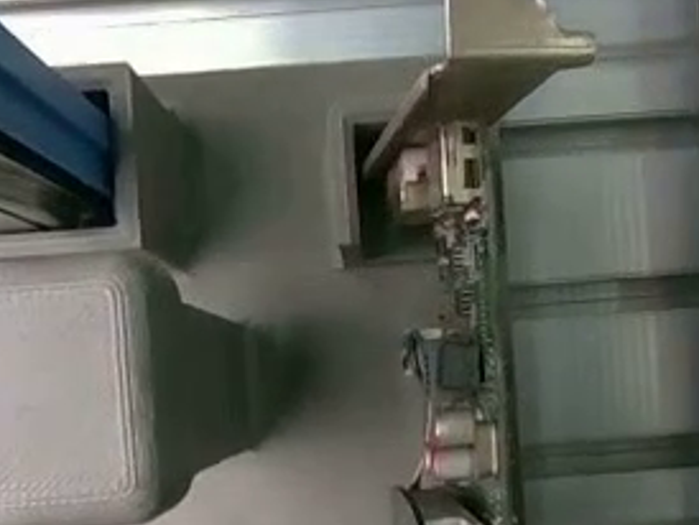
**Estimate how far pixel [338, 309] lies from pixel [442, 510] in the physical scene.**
3 inches

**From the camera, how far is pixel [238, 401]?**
8 inches

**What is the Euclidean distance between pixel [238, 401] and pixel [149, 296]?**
4 inches

